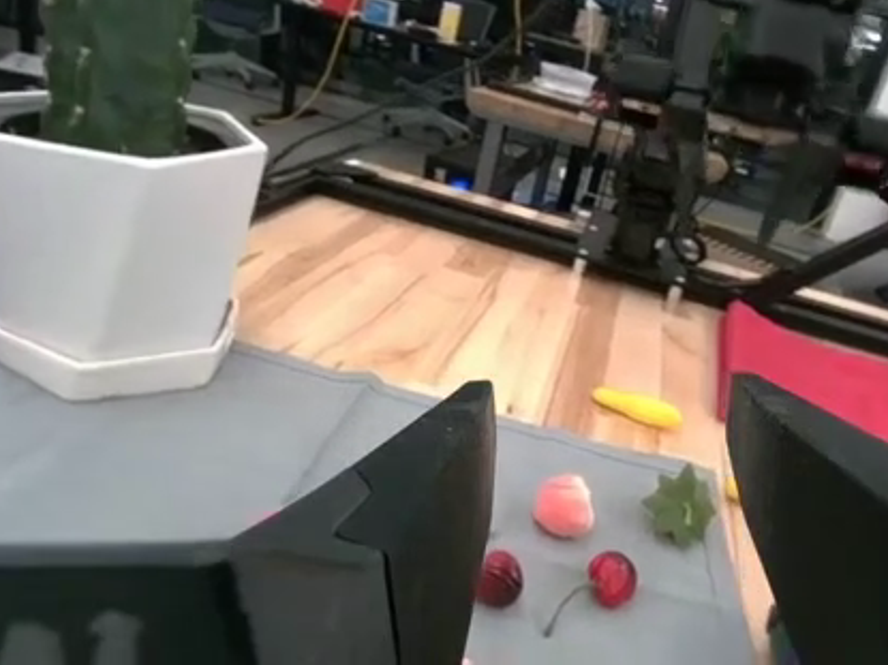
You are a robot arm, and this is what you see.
Query: Is the pink fruit @ [563, 507] sitting left or right of the white pot @ [112, 229] in the photo?
Result: Right
Query: Hey, can you tell whether the red toy fruit @ [501, 571] is left or right of the gripper in this picture?
Result: Left
Query: In the image, to move the white pot @ [112, 229] to the pink fruit @ [563, 507], is the direction down or up?
Result: Down
